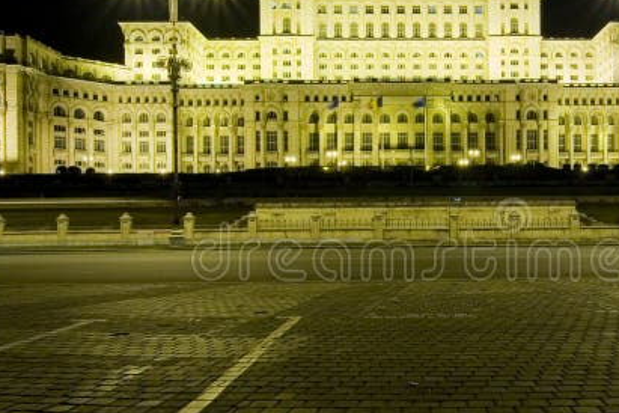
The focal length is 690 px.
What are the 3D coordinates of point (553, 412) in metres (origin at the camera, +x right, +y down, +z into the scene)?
(2.09, 1.78, 5.62)

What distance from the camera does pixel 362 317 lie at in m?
10.8

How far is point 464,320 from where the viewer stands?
1019 centimetres

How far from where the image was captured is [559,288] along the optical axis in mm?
13474

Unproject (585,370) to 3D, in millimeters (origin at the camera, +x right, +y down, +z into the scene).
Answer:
(2935, 1750, 6935)

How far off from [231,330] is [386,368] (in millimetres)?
3226

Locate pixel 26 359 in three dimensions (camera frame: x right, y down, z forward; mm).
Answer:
(-3255, 1805, 8592)

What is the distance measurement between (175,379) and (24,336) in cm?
363

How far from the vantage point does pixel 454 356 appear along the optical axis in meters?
7.82

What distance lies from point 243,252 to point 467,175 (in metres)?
43.8

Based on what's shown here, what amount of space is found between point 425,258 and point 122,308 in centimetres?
1153

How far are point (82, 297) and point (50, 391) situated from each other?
7197 mm

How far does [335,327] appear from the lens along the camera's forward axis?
9956 millimetres

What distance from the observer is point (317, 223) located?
30130mm

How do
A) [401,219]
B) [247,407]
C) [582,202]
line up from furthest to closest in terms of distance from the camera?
[582,202], [401,219], [247,407]

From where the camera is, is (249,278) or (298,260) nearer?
(249,278)

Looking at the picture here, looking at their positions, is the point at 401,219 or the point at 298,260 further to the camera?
the point at 401,219

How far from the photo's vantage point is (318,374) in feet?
23.9

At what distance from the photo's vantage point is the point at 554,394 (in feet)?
20.2

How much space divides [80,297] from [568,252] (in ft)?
52.6

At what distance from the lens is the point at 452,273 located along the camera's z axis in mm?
17018

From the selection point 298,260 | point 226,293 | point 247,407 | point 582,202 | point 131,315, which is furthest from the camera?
point 582,202

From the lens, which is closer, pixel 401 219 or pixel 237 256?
pixel 237 256
